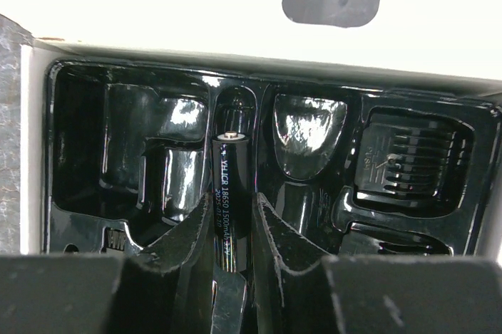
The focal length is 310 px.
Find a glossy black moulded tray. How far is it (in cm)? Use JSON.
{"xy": [376, 156], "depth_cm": 16.0}
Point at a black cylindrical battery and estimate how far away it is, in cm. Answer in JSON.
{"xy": [231, 184], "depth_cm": 13.8}
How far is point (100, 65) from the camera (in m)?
0.186
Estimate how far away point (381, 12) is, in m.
0.141
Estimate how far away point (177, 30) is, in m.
0.158
